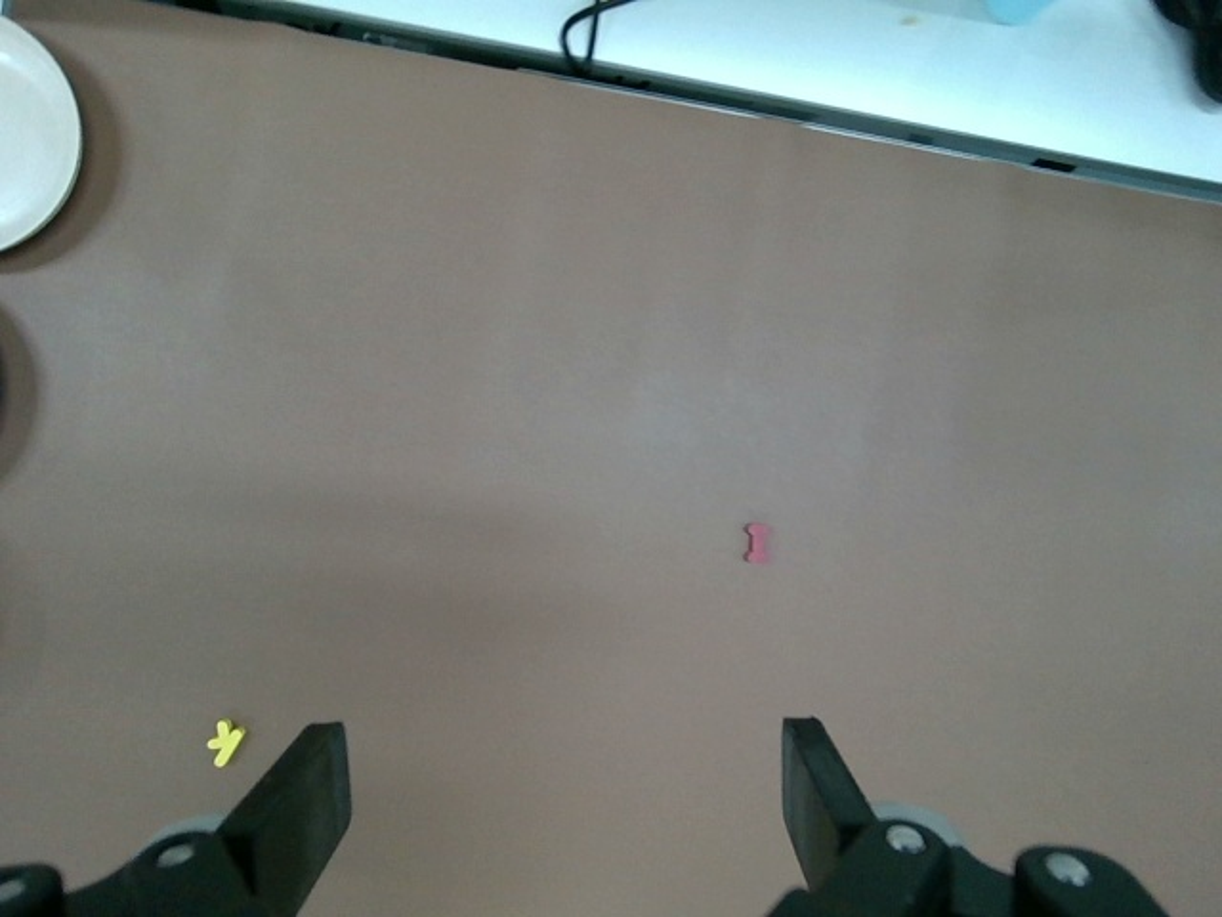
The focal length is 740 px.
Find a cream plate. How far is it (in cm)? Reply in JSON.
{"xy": [41, 119], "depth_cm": 58.3}
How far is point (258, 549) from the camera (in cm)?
59.7
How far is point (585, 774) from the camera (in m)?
0.609
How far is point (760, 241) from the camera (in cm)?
61.2
